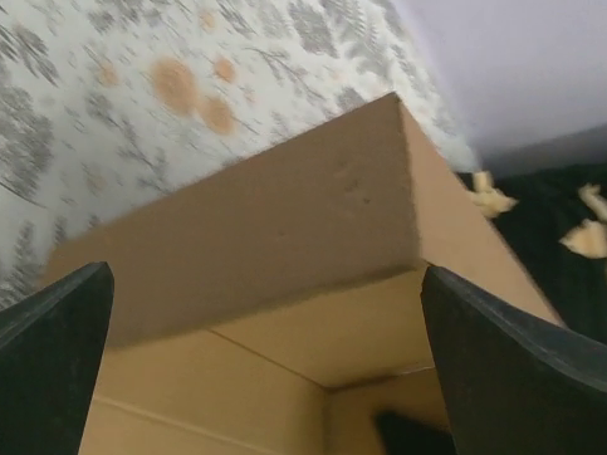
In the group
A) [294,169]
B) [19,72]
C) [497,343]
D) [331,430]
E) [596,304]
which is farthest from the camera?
[596,304]

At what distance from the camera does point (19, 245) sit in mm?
255

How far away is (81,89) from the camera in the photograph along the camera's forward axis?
0.295 meters

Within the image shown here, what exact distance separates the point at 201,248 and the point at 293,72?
30.7cm

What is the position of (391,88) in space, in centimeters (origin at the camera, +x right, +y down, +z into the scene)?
(9.9, -15.7, 61.1)

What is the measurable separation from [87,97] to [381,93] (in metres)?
0.366

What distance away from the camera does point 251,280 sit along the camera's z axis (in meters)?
0.173

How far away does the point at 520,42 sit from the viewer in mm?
698

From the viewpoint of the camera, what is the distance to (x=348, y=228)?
0.532 ft

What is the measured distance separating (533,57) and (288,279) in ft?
2.188

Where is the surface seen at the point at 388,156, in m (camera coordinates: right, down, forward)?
(0.026, -0.022, 0.166)

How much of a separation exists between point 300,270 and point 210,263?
3.9 cm

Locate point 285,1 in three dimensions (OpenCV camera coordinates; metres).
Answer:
(-0.016, -0.200, 0.473)

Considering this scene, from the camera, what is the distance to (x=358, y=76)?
0.555m

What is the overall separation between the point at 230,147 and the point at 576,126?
595 mm

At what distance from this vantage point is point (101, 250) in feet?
0.750

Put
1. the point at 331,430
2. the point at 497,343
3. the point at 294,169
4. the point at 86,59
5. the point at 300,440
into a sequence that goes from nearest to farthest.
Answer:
1. the point at 497,343
2. the point at 294,169
3. the point at 86,59
4. the point at 300,440
5. the point at 331,430

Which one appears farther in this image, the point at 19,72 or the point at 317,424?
the point at 317,424

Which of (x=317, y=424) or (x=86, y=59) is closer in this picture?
(x=86, y=59)

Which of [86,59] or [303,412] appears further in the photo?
[303,412]

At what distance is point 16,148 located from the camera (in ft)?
0.857

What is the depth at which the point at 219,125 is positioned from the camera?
379 mm

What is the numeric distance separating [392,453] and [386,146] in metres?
0.275
